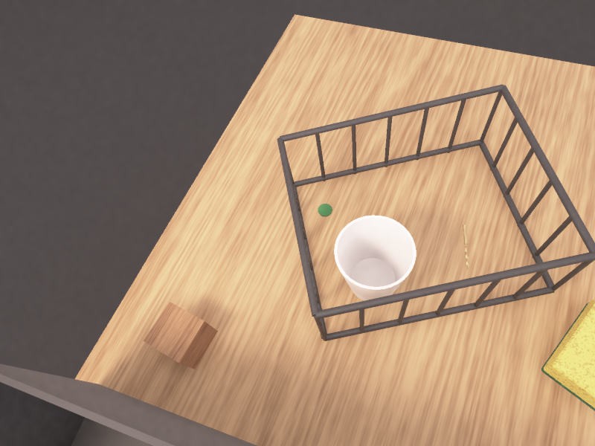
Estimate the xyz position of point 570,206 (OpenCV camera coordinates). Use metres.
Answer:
(0.282, -0.017, 0.439)

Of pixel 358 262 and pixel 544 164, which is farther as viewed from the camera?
pixel 358 262

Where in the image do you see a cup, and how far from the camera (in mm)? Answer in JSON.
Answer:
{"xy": [374, 256], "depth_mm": 559}

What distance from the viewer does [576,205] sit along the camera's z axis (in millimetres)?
562

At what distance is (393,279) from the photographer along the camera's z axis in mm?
547

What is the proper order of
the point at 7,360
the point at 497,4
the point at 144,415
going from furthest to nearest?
the point at 497,4, the point at 7,360, the point at 144,415

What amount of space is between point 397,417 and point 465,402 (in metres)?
0.078

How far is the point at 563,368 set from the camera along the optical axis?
44.6 centimetres

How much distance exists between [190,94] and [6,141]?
2.692 feet

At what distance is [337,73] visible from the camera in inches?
28.61

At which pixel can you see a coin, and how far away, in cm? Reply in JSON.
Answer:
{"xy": [325, 209], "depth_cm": 60.8}

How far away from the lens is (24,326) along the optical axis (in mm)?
1422

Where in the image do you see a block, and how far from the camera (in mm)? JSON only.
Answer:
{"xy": [181, 335], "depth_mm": 500}

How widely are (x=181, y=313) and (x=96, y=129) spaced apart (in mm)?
1541

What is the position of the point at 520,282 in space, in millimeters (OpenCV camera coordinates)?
(277, 73, 527)

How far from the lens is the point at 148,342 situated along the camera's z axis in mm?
502

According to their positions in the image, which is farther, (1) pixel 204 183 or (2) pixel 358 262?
(1) pixel 204 183

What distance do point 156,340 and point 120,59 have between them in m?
1.843

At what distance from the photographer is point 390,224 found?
490mm

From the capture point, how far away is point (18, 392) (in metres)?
0.417
